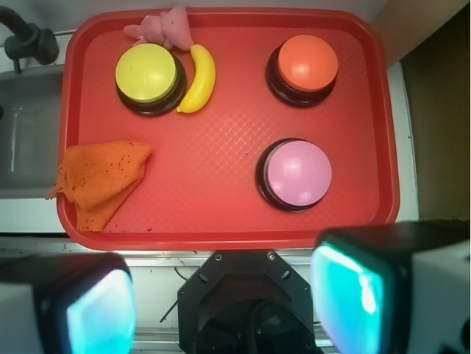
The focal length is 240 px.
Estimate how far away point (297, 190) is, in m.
0.260
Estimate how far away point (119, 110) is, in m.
0.296
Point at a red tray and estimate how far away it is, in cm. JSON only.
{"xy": [220, 206], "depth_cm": 28.8}
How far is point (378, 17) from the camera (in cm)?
29.7
